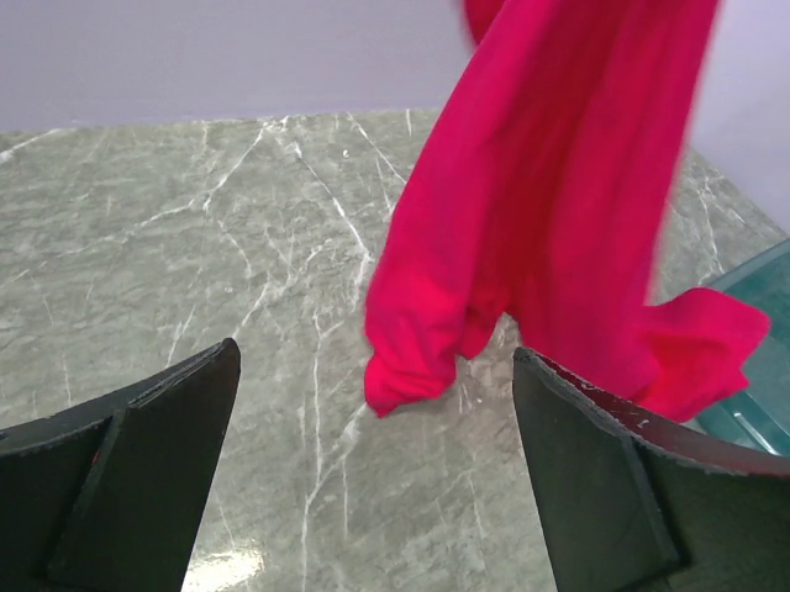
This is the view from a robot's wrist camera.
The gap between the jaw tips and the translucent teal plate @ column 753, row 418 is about 0.410 metres.
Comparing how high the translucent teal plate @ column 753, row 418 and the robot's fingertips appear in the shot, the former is lower.
